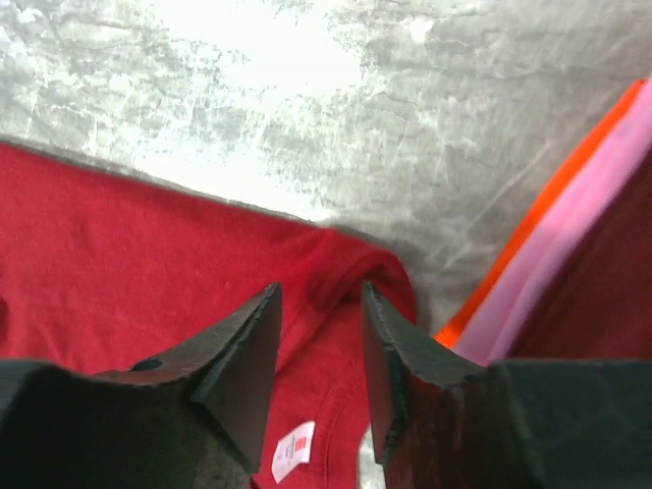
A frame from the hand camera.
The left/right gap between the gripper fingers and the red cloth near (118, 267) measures 10.8 cm left.
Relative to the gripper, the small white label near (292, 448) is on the left.
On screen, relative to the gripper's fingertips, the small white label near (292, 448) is lower.
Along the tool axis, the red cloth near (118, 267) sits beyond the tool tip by 4.1 cm.
